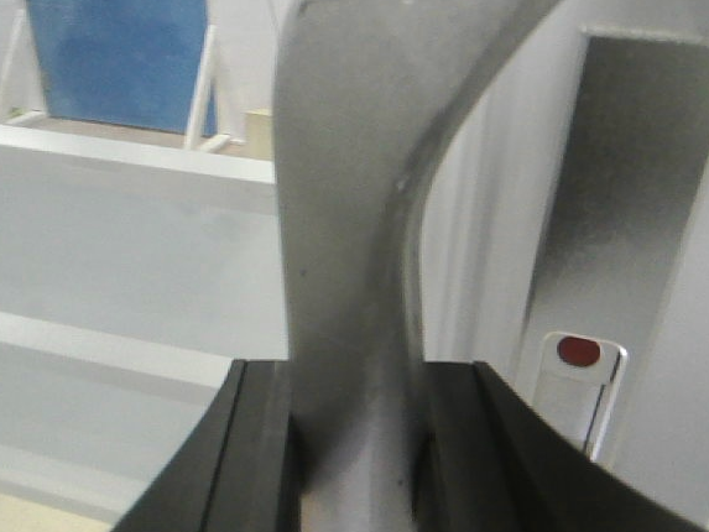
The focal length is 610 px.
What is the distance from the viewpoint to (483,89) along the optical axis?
63mm

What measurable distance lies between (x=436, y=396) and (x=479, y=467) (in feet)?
0.058

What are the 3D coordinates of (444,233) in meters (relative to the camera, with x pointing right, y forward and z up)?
(0.031, 0.210, 0.011)

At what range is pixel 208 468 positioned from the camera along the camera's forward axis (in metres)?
0.080

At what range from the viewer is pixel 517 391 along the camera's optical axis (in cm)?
22.2

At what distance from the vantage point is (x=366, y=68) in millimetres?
63

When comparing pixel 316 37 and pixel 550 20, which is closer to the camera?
pixel 316 37

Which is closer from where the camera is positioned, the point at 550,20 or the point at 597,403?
the point at 550,20

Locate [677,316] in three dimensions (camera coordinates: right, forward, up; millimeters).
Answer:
(101, 193, -16)

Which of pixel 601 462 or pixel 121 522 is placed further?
pixel 601 462

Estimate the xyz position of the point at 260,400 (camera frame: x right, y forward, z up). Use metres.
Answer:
(-0.015, 0.096, -0.021)

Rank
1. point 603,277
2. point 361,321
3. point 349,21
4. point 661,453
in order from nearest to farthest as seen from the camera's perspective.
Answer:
point 349,21
point 361,321
point 603,277
point 661,453

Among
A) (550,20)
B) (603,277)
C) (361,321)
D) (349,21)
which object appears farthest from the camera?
(603,277)

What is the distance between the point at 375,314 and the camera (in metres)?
0.083

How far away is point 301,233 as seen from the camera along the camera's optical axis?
0.261 feet

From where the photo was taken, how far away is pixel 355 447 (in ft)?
0.305

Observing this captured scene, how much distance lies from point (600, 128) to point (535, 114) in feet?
0.061

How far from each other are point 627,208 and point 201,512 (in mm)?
156

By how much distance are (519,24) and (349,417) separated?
0.193ft

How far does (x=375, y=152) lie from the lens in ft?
0.222

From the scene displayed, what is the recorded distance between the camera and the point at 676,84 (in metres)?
0.162

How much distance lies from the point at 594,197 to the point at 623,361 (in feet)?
0.190

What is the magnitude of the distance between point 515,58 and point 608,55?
0.082 ft
